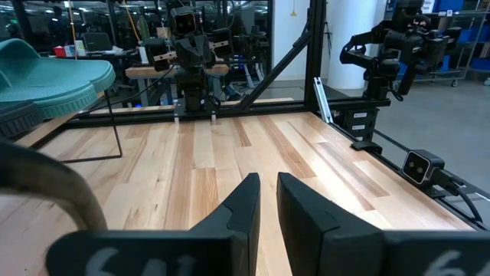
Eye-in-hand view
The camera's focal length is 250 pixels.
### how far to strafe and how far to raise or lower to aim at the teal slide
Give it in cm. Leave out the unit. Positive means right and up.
-26.1, 1.6

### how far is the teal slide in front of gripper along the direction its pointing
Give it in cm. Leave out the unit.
23.2

